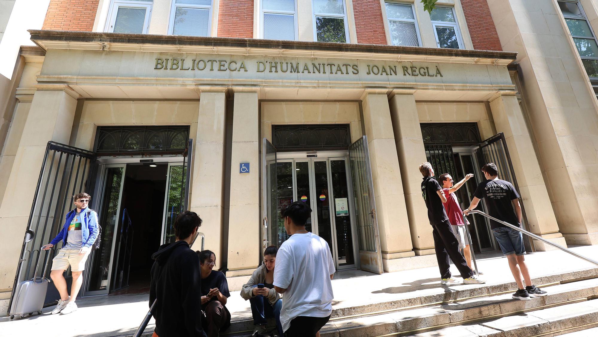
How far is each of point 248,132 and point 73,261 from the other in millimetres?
4041

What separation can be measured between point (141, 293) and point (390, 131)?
710 cm

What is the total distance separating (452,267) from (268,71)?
21.0 feet

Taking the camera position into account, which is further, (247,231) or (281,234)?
(281,234)

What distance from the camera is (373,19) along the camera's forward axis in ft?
27.9

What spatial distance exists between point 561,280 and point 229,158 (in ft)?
22.0

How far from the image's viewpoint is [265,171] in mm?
6027

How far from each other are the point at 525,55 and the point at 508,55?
819mm

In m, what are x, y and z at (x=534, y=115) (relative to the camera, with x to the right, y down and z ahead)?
(7.22, -1.63, 8.12)

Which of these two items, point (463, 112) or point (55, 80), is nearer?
point (55, 80)

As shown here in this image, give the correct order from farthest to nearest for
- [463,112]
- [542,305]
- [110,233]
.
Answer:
[463,112], [110,233], [542,305]

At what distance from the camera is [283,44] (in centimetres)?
693

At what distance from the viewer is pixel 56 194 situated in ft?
19.0

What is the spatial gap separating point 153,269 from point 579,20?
14982 mm

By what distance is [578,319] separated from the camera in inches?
130

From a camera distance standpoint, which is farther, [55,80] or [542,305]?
[55,80]

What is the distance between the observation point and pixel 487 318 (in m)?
3.46

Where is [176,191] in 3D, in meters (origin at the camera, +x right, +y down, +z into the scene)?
(-3.23, 0.60, 6.97)

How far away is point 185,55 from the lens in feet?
22.1

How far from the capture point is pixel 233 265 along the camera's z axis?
5.52m

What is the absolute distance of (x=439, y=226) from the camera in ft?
13.8

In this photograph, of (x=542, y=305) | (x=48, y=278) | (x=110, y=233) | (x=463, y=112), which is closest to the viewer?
(x=542, y=305)

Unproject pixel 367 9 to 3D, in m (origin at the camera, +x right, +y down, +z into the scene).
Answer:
(2.24, -5.15, 8.59)
